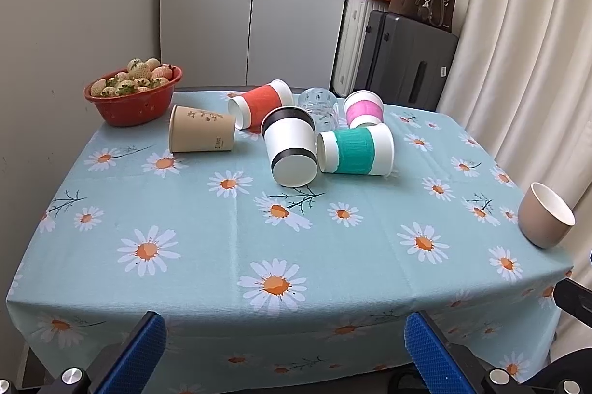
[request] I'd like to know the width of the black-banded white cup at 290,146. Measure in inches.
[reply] I'd say 2.5 inches.
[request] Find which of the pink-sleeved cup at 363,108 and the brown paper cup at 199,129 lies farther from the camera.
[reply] The pink-sleeved cup, I'd say.
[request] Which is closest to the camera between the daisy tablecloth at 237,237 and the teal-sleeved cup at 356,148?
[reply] It's the daisy tablecloth.
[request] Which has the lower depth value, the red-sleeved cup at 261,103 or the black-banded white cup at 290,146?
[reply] The black-banded white cup is nearer the lens.
